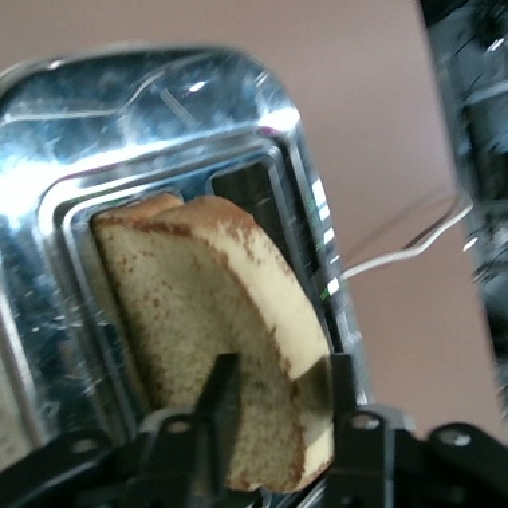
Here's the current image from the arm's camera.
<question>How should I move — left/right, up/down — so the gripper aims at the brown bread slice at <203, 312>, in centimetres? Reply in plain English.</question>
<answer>2.5 cm to the left and 2.2 cm up to line up with the brown bread slice at <203, 312>.</answer>
